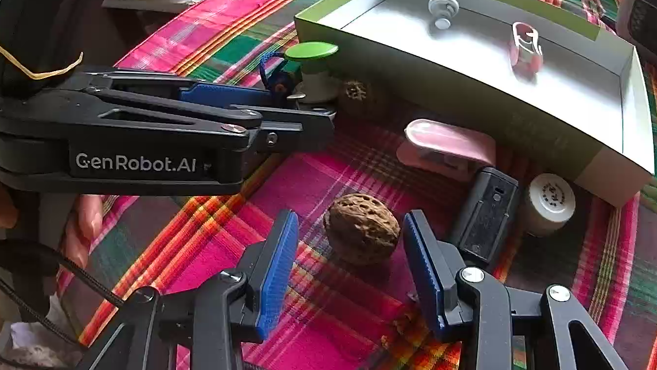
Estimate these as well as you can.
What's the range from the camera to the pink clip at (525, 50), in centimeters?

Around 18.4 centimeters.

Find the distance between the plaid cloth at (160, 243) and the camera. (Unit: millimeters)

Roughly 137 millimeters.

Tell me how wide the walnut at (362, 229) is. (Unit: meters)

That'd be about 0.028 meters.

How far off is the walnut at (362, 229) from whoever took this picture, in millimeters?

Looks like 110 millimeters.

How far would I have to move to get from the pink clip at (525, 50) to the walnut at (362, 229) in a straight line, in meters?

Approximately 0.174 meters.

